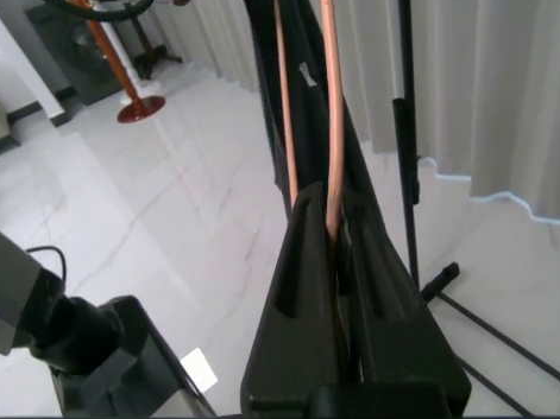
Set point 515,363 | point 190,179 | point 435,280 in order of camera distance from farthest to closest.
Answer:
point 190,179 > point 435,280 > point 515,363

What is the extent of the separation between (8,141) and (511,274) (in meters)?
3.986

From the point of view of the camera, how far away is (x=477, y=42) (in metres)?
1.195

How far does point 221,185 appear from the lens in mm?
2048

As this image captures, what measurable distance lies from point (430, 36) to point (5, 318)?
146.3 cm

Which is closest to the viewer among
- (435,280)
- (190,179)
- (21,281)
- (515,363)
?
(21,281)

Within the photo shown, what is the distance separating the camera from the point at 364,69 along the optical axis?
5.404ft

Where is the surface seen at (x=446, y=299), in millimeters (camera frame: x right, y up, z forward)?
(542, -295, 1228)

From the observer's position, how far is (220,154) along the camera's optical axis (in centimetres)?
226.4

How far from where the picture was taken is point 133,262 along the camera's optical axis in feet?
5.966

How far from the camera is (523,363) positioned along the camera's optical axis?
1032mm

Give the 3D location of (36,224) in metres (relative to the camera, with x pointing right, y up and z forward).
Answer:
(-1.471, -0.093, 2.369)

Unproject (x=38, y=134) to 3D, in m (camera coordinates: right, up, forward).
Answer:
(-2.134, 0.663, 3.466)

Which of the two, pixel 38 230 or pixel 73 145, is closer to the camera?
pixel 38 230

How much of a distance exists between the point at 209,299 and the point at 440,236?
922 mm

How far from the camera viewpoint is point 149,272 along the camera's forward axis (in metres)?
1.737

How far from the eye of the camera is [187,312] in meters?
1.503

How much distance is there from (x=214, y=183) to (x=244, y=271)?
67.2cm

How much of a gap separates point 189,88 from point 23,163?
4.769ft

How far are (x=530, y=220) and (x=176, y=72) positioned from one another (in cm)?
311.0

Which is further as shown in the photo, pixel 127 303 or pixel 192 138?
pixel 192 138

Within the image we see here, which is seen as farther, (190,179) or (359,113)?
(190,179)

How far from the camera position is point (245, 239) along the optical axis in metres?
1.716
